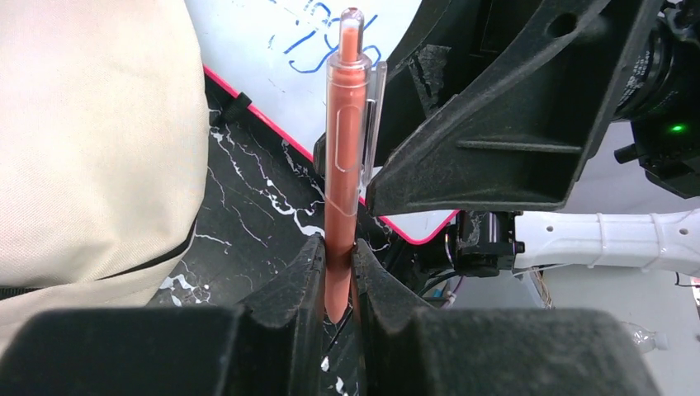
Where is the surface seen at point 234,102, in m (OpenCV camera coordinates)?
(-0.101, -0.092, 0.330)

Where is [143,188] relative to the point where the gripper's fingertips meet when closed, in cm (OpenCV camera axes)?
(-12.4, -2.6, 7.5)

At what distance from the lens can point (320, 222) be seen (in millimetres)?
417

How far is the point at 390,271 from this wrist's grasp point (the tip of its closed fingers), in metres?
0.343

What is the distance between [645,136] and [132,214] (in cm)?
31.6

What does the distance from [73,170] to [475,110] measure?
8.95 inches

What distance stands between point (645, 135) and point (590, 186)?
497 mm

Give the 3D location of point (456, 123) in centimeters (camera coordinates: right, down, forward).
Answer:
(3.6, -2.5, 11.3)

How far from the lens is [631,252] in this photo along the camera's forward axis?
0.378 meters

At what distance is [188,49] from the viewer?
253 mm

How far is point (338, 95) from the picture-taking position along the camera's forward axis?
0.089 m

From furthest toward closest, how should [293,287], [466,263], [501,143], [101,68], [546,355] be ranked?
[466,263]
[101,68]
[501,143]
[293,287]
[546,355]

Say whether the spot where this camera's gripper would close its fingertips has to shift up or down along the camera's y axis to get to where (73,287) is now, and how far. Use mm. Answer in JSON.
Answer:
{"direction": "down", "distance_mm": 30}

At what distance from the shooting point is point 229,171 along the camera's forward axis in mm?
347

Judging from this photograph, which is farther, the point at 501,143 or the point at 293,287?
the point at 501,143

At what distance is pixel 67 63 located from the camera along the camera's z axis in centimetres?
21.9

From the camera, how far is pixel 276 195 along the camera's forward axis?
1.251 ft

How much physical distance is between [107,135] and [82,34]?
0.067 m

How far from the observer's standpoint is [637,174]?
1.913 ft

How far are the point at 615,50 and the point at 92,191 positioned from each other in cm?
27.0

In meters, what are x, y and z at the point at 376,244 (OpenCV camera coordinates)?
(0.043, 0.057, 0.473)

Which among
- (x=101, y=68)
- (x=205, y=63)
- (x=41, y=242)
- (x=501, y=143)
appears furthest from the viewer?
(x=205, y=63)

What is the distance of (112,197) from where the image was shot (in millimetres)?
221

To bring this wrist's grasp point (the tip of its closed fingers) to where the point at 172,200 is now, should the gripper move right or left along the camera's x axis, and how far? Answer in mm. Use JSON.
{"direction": "left", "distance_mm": 107}

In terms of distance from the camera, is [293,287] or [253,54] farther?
[253,54]

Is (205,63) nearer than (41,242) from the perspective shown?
No

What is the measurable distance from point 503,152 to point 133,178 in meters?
0.213
